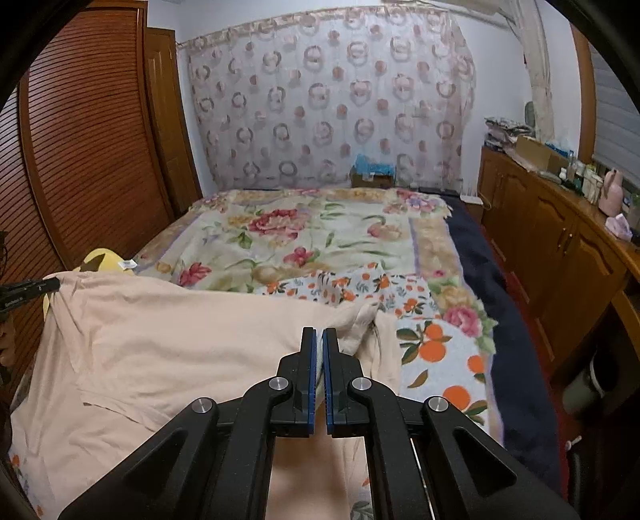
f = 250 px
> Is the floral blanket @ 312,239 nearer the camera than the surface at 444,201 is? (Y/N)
Y
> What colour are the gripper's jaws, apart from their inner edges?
Black
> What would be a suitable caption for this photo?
A robot gripper reaches over a bed covered in pale and patterned fabrics in a bedroom.
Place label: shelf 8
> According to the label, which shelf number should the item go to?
The item should go to shelf 8.
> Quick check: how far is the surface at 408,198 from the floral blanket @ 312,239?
Approximately 554 mm
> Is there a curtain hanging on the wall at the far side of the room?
Yes, there is.
